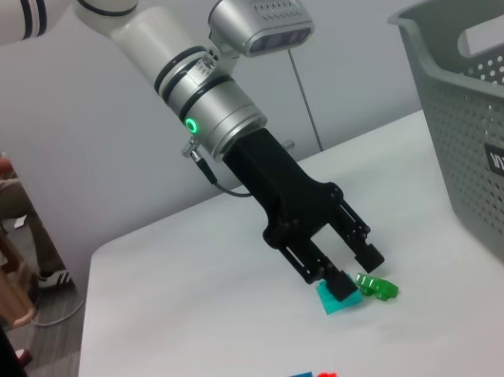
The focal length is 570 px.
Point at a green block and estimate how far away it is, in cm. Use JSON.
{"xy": [378, 287], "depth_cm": 46.6}
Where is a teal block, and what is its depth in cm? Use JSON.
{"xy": [337, 306], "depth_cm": 47.5}
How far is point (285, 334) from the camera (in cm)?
46.9
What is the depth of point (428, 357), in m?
0.392
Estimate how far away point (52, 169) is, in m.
0.798
